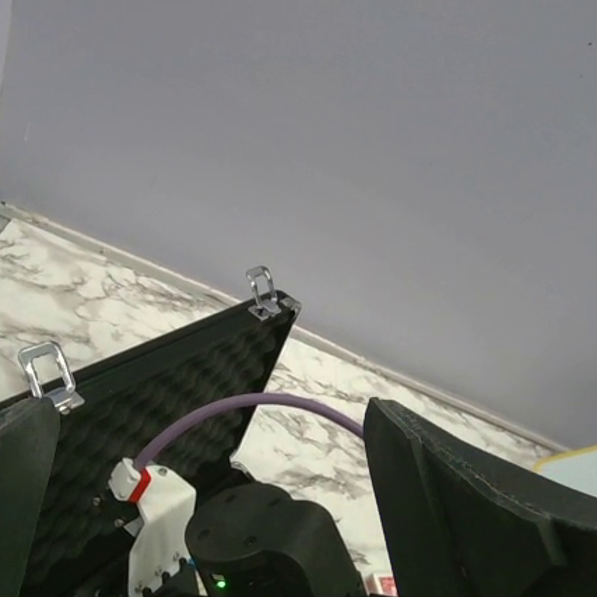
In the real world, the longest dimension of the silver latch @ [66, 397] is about 4.0 centimetres.
